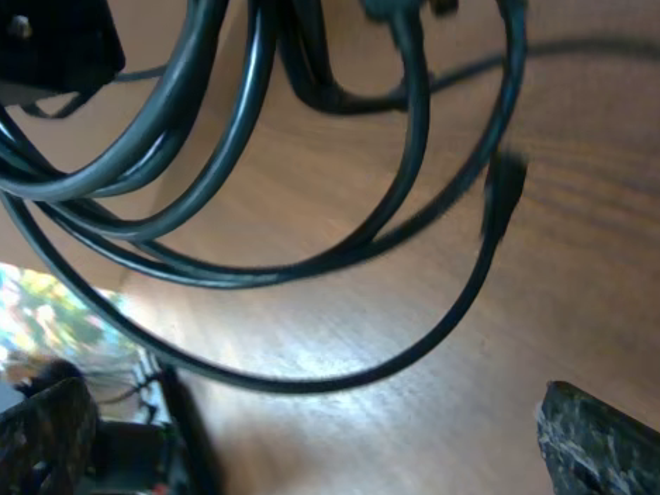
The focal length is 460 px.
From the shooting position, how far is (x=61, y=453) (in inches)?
3.27

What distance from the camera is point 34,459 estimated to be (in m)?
0.076

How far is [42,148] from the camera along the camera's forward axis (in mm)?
801

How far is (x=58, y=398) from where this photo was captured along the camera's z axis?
0.083m

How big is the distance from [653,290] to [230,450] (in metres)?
0.356

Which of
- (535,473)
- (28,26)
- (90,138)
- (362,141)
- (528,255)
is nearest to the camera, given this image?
(28,26)

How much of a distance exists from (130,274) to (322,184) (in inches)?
23.41

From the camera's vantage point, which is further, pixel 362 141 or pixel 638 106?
pixel 362 141

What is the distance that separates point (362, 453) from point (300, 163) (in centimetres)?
29.4

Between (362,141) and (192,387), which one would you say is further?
(192,387)

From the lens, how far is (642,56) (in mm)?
235

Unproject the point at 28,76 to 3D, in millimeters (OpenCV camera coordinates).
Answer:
(-101, -57, 149)

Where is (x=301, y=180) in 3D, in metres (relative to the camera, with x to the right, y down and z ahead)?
(-0.029, -0.068, 0.468)

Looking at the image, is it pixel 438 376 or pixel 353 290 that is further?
pixel 353 290

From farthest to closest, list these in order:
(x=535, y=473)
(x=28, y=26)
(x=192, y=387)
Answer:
(x=192, y=387), (x=535, y=473), (x=28, y=26)

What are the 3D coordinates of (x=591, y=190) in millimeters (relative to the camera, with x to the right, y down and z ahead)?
(132, -29, 234)

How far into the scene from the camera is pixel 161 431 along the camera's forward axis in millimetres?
455

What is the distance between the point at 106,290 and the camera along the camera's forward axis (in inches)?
36.83

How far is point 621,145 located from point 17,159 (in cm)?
25.6

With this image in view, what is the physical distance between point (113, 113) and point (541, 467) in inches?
34.27

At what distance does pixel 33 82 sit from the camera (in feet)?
0.491

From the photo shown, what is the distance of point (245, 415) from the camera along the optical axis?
16.19 inches
